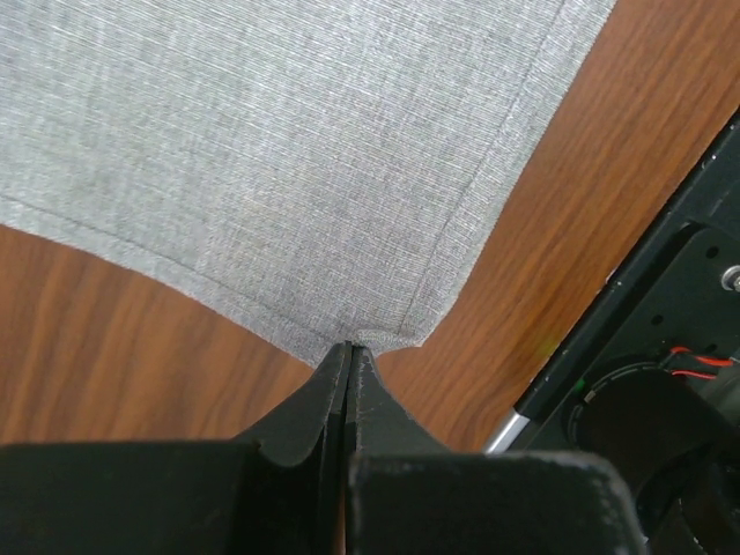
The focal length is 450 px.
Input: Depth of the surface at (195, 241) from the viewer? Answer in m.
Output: 0.194 m
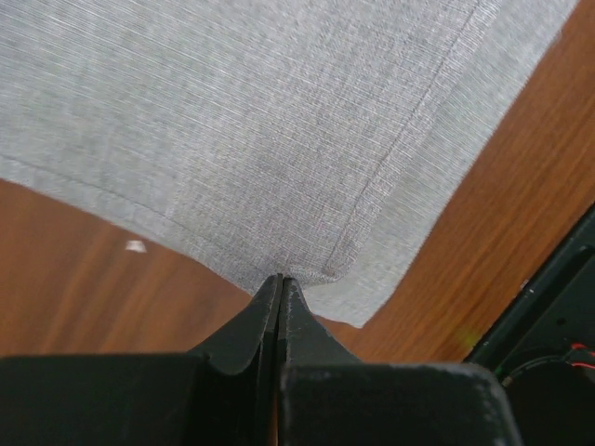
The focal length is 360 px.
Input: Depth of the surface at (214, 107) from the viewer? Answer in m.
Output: 0.172 m
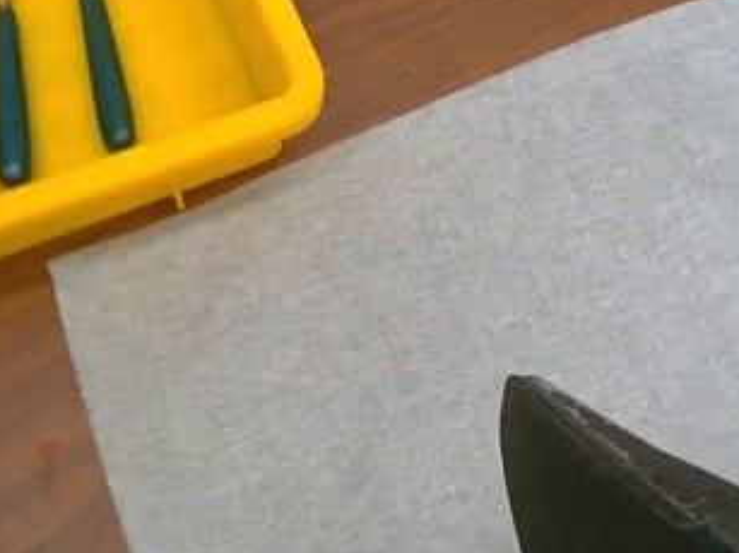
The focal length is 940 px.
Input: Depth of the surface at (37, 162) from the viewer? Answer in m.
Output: 0.376 m
